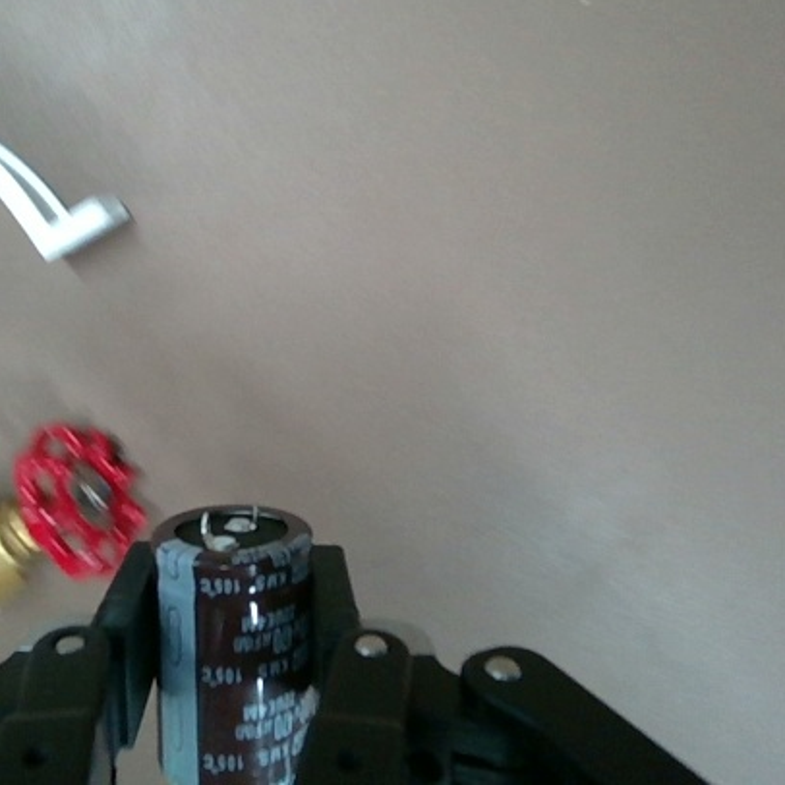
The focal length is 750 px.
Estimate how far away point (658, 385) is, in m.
0.272
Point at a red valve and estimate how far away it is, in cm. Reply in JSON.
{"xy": [80, 513], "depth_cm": 23.2}
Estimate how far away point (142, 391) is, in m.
0.266
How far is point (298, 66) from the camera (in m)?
0.255
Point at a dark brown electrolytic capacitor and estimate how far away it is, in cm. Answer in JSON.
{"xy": [234, 561], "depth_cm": 12.8}
